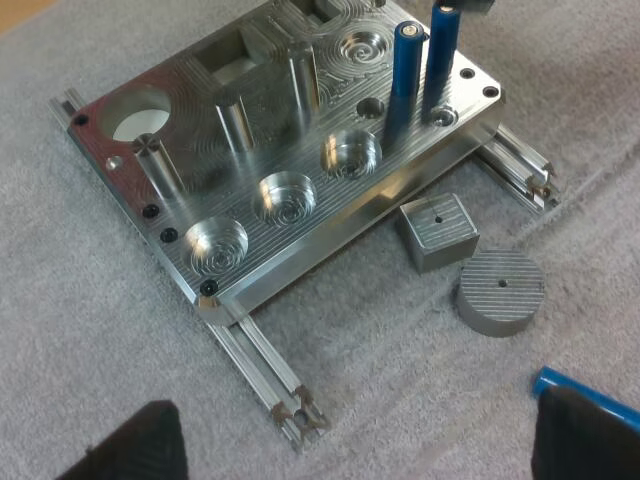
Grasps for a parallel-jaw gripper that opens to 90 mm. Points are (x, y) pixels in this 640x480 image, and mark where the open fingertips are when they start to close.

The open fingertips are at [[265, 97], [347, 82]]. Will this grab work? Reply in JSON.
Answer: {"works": true}

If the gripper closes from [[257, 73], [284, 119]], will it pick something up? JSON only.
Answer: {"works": false, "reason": "slips"}

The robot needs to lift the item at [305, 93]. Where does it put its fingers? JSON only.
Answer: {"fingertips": [[278, 85], [334, 83]]}

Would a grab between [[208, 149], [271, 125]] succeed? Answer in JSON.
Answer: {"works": true}

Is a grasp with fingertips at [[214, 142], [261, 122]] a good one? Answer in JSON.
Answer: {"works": true}

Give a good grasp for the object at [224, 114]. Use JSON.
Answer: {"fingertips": [[209, 139], [265, 122]]}

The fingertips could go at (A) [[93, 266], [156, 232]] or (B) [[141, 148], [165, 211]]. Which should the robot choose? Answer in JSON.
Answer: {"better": "B", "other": "misses"}

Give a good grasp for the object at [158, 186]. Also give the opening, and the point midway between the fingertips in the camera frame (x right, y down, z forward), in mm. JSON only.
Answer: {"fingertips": [[132, 189], [191, 160]], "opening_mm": 39, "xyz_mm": [-104, -47, 374]}

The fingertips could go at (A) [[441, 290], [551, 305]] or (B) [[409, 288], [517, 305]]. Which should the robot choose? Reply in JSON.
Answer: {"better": "A", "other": "finger_hits_object"}

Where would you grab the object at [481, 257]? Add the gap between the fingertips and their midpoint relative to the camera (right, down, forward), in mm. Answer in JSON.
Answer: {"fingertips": [[443, 277], [552, 320]], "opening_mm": 72, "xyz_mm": [104, 30, 389]}

